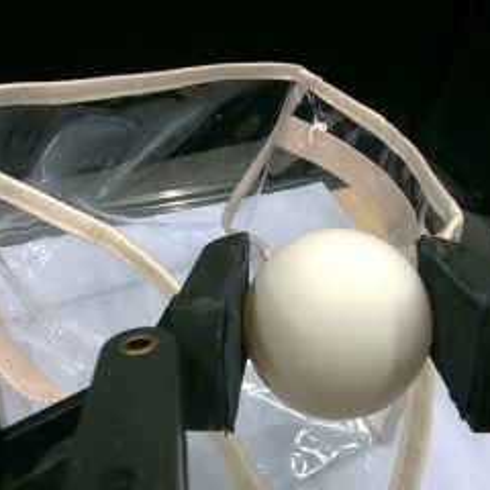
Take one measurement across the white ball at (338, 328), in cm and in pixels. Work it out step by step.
Physical size ~ 3.9 cm
Endpoints: (338, 229), (338, 417)
Size in pixels = 417 - 229 = 188 px
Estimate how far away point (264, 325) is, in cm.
8.8
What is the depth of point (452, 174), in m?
1.601
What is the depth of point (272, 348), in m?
0.086
